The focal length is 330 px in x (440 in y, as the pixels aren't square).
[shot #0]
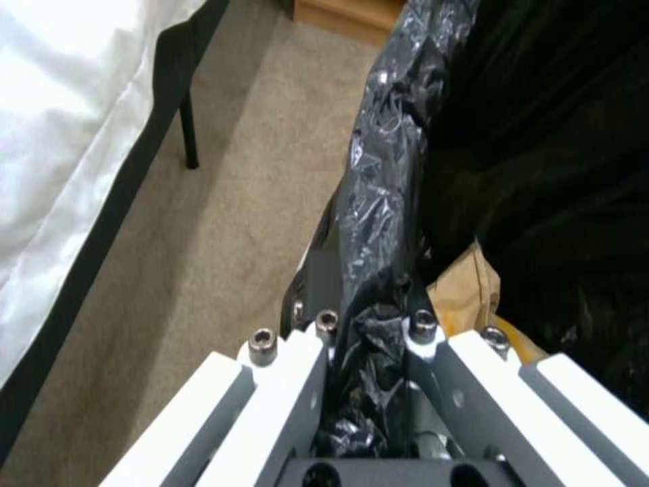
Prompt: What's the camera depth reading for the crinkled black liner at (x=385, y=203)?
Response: Approx. 4.3 inches.

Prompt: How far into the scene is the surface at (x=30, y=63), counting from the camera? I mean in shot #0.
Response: Approx. 7.0 inches.

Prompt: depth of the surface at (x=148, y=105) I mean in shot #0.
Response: Approx. 12.4 inches.

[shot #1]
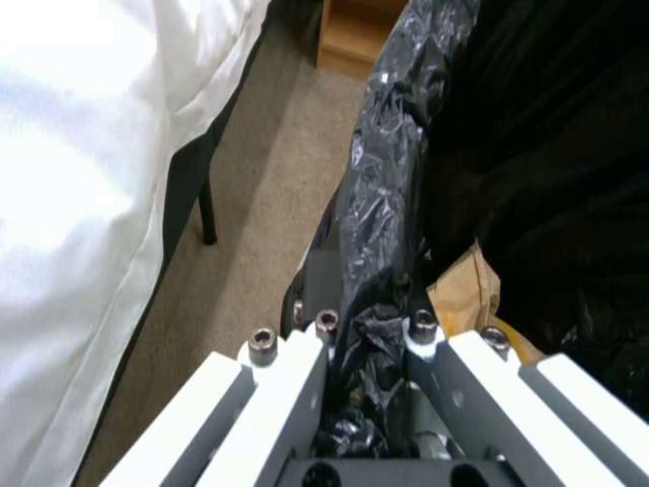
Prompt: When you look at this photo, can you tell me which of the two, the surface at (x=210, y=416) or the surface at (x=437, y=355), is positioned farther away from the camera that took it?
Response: The surface at (x=437, y=355).

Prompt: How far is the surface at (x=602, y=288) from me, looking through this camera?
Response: Approx. 7.8 inches.

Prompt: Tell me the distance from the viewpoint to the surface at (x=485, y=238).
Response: Approx. 9.2 inches.

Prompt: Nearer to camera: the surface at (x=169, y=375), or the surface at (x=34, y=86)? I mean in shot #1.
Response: The surface at (x=34, y=86).

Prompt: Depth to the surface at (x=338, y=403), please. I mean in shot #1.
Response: Approx. 3.8 inches.

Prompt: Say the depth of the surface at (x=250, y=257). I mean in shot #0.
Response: Approx. 25.7 inches.

